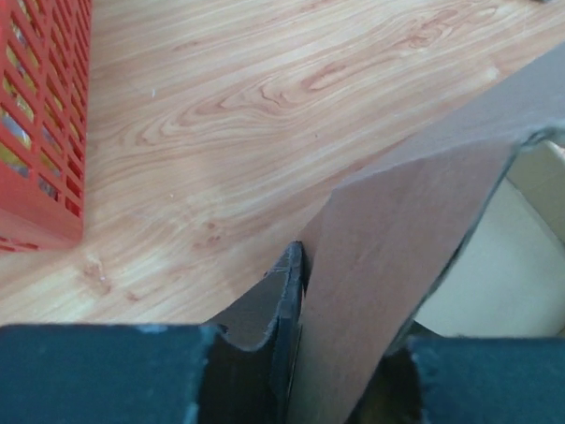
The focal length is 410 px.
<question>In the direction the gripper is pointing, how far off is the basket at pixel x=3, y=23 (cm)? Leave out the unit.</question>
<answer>8</answer>
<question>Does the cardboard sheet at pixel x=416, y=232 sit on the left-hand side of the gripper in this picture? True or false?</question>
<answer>False.</answer>
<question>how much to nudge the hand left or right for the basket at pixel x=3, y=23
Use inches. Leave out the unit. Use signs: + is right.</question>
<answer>-5</answer>
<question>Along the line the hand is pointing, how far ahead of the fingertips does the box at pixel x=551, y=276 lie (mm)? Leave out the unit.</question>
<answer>95</answer>
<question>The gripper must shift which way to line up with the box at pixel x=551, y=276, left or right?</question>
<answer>right</answer>
